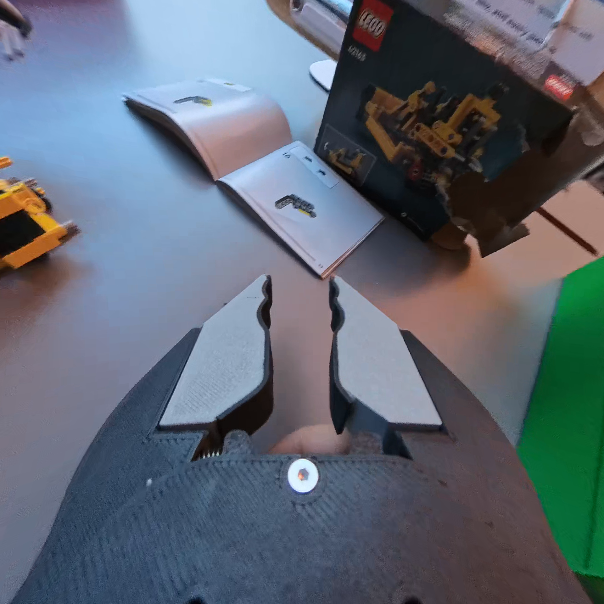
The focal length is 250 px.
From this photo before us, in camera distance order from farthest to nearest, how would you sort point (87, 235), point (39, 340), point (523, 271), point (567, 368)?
point (523, 271)
point (567, 368)
point (87, 235)
point (39, 340)

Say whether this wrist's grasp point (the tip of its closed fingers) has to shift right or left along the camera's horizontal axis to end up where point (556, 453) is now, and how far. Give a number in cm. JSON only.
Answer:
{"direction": "right", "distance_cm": 15.3}

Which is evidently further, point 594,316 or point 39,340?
point 594,316

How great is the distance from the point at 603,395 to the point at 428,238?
0.513 feet

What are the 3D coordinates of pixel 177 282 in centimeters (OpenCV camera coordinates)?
(-8.2, -1.3, 16.7)

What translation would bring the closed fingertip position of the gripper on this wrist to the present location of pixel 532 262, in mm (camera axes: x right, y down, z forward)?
(251, -29, 122)

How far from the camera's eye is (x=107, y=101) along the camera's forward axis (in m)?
0.21

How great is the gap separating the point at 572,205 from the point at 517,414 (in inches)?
13.69

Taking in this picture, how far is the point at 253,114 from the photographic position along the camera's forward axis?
225 millimetres

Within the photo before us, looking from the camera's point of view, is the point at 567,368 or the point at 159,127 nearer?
the point at 567,368

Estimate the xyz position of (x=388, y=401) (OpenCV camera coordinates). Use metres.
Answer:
(0.023, 0.027, 0.068)

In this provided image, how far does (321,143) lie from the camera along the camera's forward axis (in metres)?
0.24

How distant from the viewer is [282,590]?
1.46 inches

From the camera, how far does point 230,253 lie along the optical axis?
0.19 m

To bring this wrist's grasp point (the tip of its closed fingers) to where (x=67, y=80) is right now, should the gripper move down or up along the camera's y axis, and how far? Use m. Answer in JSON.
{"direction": "up", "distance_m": 0.173}

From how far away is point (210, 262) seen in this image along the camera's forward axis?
17.9 centimetres

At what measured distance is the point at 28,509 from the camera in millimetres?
109

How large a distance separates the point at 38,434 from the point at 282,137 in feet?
0.90

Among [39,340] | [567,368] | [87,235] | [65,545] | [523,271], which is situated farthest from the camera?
[523,271]

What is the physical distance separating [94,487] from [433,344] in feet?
0.68

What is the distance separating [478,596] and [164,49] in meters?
0.42

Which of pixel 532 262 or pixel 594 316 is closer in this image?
pixel 594 316

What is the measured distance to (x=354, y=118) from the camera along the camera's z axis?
0.20 m

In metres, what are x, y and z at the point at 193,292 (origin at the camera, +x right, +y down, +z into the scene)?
(-0.072, -0.006, 0.167)

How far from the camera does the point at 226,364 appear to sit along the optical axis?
0.08 m

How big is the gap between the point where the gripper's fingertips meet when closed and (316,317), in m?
0.04

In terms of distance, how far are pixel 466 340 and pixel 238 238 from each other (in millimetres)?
201
